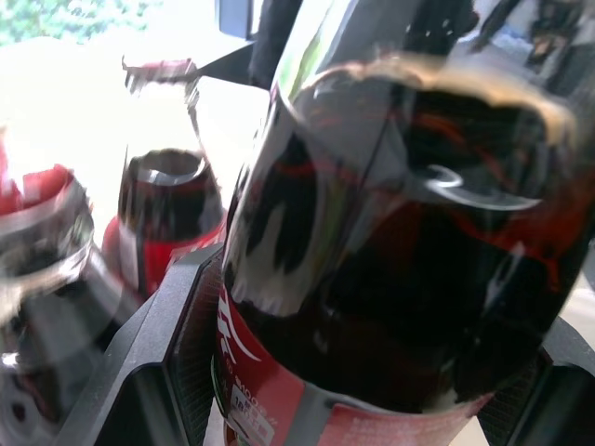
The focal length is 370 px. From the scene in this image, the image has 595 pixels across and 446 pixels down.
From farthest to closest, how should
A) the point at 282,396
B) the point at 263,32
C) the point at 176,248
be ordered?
1. the point at 263,32
2. the point at 176,248
3. the point at 282,396

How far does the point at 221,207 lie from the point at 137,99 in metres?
0.06

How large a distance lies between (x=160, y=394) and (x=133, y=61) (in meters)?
0.12

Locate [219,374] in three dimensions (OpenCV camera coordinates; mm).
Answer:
(-15, 28, 68)

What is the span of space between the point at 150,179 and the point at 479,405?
0.14 metres

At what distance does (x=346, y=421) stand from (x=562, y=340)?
4.2 centimetres

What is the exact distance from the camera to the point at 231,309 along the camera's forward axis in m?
0.06

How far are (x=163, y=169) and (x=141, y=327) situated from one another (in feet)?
0.33

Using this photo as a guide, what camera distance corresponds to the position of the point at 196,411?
0.07 m

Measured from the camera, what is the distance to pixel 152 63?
0.454 feet

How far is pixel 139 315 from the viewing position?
6.9 centimetres

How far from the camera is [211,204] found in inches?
6.67

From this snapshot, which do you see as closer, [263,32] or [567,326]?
[567,326]

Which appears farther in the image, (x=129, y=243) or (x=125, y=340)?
(x=129, y=243)

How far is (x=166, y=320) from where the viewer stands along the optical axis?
0.216 ft

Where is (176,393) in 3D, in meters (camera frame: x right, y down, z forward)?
(-0.021, 0.029, 0.062)

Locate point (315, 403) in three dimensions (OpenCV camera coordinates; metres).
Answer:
(0.003, 0.027, 0.055)

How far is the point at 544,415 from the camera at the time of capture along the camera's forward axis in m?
0.06

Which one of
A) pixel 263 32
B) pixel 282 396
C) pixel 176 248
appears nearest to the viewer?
pixel 282 396

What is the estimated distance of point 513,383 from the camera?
6.6 cm

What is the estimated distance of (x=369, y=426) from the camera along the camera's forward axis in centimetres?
5.7

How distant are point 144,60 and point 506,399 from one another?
6.07 inches

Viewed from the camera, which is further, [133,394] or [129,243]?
[129,243]
